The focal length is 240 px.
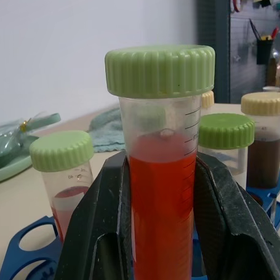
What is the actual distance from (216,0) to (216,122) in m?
1.080

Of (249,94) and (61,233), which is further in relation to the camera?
(249,94)

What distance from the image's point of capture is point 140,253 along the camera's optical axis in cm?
9.6

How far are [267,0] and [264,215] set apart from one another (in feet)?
4.984

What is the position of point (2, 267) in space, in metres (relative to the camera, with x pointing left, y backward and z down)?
(0.086, -0.149, 0.080)

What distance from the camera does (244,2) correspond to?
3.628 ft

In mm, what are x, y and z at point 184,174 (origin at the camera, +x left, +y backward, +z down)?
(-15, -79, 11)

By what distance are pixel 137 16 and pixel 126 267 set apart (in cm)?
87.5

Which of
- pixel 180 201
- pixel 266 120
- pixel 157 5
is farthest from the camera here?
pixel 157 5

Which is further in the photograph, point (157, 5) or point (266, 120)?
point (157, 5)

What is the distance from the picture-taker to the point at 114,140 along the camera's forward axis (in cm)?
44.9

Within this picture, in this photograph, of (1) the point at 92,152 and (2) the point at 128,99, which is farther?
(1) the point at 92,152

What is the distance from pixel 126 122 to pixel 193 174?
0.095 ft

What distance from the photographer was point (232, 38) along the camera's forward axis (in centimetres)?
106.2

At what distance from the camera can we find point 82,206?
6.6 cm

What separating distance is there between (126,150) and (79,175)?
0.193 ft

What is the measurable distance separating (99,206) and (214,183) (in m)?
0.034

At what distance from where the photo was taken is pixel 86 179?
0.138 m

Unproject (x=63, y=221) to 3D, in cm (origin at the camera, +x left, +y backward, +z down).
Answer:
(4.5, -14.3, 4.8)

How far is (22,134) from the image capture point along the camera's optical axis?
0.414m

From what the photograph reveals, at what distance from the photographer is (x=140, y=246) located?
0.095 m

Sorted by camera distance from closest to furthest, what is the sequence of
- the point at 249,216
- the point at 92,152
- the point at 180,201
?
the point at 249,216 → the point at 180,201 → the point at 92,152

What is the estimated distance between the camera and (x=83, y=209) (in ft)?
0.213
